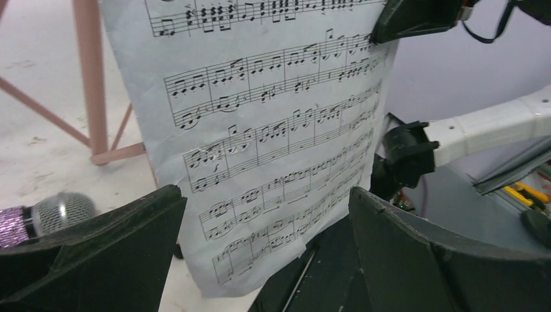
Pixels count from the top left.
Nearer to the end effector: the microphone or the page? Reply in plain English. Closer one's the page.
